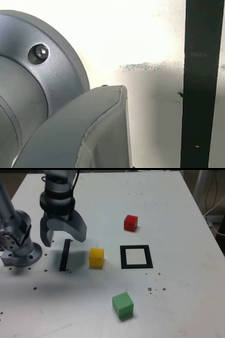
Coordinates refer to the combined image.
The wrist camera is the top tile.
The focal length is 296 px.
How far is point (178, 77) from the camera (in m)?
0.184
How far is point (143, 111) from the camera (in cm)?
20.5
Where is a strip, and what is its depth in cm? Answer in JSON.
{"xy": [202, 70], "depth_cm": 17.7}
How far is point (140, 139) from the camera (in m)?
0.219
